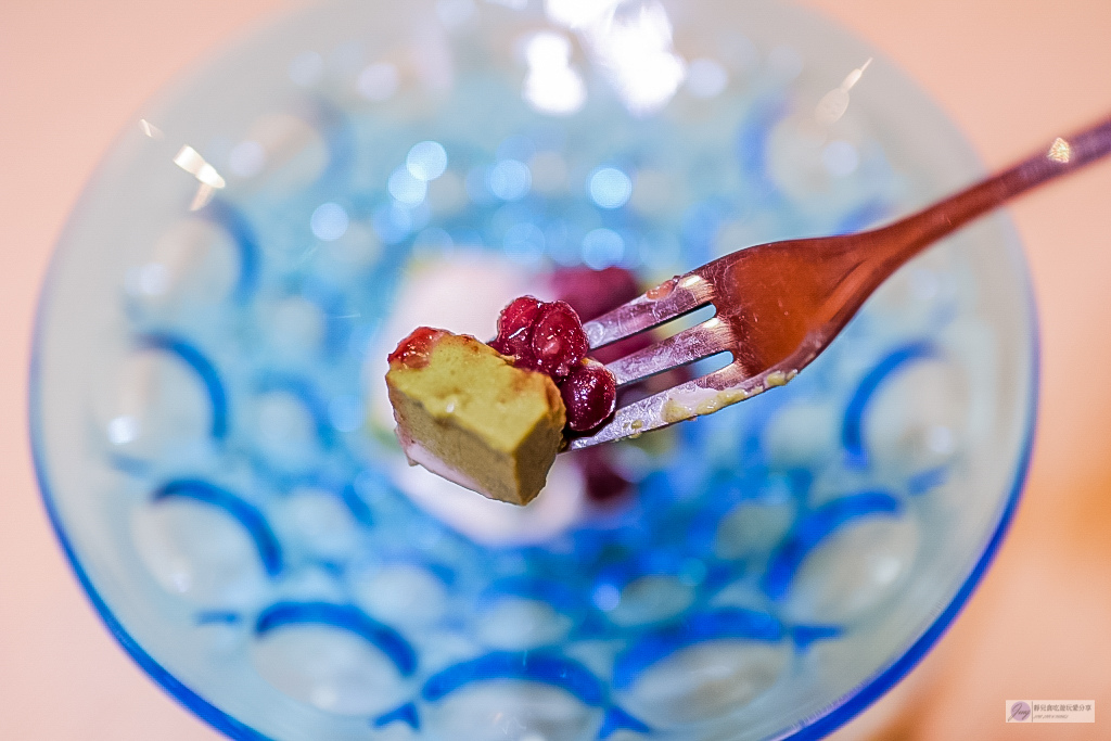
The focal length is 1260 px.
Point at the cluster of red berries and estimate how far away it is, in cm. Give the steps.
Position in the image: (558, 357)
Edge pixels: (512, 302), (607, 417)
Span in pixels = √((607 - 512)² + (417 - 302)²) = 149 px
True span ≈ 1.7 cm
Depth = focal length · true span / span in pixels = 1260 · 1.7 / 149 = 14.4 cm
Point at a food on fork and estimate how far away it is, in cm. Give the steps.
Position in the image: (499, 399)
Edge pixels: (397, 432), (601, 366)
Span in pixels = √((601 - 397)² + (432 - 366)²) = 214 px
True span ≈ 2.4 cm
Depth = focal length · true span / span in pixels = 1260 · 2.4 / 214 = 14.1 cm
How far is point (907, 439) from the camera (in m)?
0.164
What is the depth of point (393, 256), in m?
0.182
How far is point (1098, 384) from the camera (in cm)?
17.7
